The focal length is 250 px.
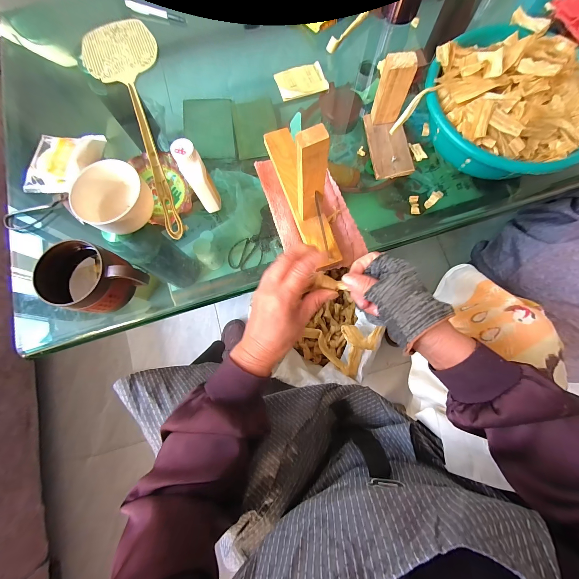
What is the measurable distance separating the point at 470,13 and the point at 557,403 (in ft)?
3.41

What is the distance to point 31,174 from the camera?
41.2cm

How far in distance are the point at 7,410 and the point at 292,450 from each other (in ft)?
2.63

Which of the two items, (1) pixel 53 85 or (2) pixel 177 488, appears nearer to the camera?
(2) pixel 177 488

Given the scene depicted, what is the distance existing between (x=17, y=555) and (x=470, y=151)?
1253mm

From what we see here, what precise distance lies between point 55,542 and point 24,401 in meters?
0.40

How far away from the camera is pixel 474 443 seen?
324 mm

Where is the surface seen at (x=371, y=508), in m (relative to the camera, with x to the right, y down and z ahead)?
(0.067, 0.178, 0.201)

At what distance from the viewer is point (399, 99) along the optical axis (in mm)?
408

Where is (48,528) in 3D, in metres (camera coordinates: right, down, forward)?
(-0.665, 0.660, 0.684)

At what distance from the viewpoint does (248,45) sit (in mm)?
1010

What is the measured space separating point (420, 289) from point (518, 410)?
0.13 metres

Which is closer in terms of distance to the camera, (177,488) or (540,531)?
(540,531)

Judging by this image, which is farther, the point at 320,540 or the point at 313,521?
the point at 313,521

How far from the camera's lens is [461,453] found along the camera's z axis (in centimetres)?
33.2

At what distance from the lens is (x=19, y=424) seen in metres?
0.67

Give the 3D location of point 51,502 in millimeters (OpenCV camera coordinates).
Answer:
(-671, 600, 697)

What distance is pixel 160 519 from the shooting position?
0.23 meters

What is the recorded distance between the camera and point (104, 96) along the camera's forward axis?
0.60 m

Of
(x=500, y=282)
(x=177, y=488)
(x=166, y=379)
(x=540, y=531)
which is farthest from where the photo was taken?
(x=500, y=282)

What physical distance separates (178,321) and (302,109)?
82.1cm

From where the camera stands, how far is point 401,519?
18.9cm

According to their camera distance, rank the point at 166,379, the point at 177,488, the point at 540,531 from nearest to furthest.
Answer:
the point at 540,531
the point at 177,488
the point at 166,379
